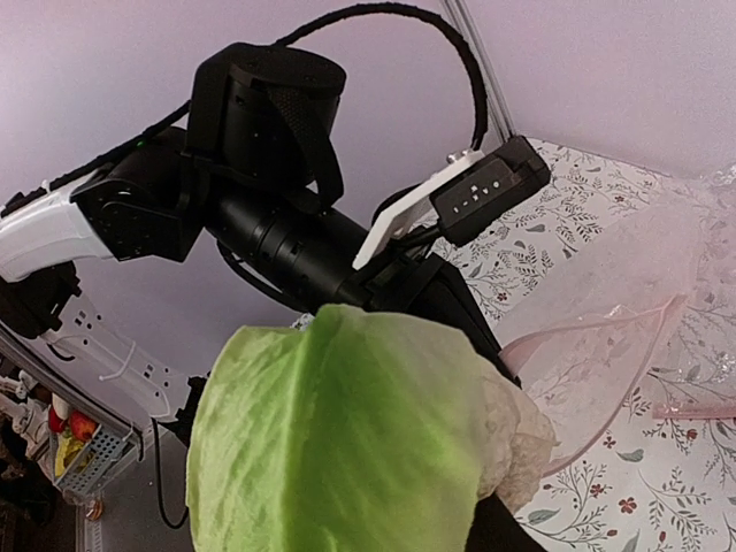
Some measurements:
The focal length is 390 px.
What's the distance from my viewpoint to the point at <139, 223>? Answer: 19.7 cm.
distance camera the point at <334, 84> Answer: 16.5 cm.
Which is the closer of the two, the point at <131, 342> or the point at <148, 528>? Answer: The point at <131, 342>.
Would the point at <221, 33> be farther from the viewpoint than the point at <582, 536>? Return a boolean. Answer: True
What's the distance from my viewpoint to the point at <602, 47>? Answer: 45.0 cm.
Work out how far the point at <582, 536> is from the point at <334, 84>. Answer: 40.1 cm.
Measure the straight-line distance from the point at <139, 223> to the point at <221, 33>. Answer: 45.6 cm.
